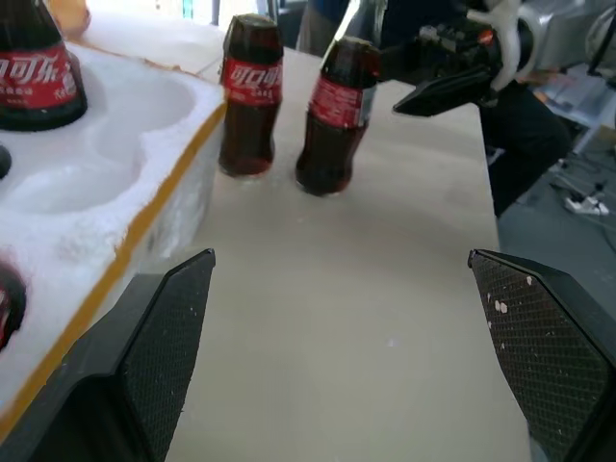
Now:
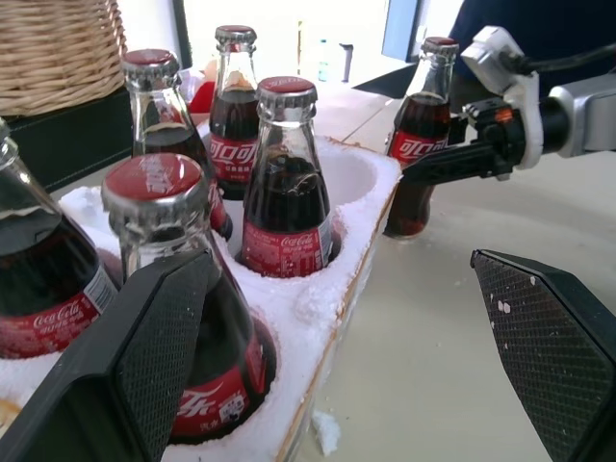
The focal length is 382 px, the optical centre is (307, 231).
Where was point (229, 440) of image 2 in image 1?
out of view
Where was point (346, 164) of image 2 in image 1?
[163, 89]
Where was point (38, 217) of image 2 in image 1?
out of view
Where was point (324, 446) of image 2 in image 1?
hidden
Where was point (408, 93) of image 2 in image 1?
[235, 12]
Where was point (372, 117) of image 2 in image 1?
hidden
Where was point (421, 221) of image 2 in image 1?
[263, 160]
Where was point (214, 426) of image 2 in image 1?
out of view
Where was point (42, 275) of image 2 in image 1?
out of view
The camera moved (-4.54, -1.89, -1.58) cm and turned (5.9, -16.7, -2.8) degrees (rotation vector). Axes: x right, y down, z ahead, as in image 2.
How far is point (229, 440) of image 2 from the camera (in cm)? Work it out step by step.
Same point in image 1: out of view, so can't triangulate
Estimated depth ≈ 13.6 cm
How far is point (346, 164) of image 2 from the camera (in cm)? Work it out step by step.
Same point in image 1: (163, 89)
Lens distortion: small
Corrected for the turn = (163, 89) rotated by (-5.9, 16.7, 2.8) degrees = (289, 136)
Parallax in x = 289 - 346 = -57 px
Pixels from centre = 289 - 307 = -18 px
Depth = (focal length * move right - pixels from centre * move ahead) / parallax = (382 * (-4.54) - (-18) * (-1.58)) / (-57) = (-1734.28 - 28.44) / (-57) = -1762.72 / (-57) = 30.9 cm
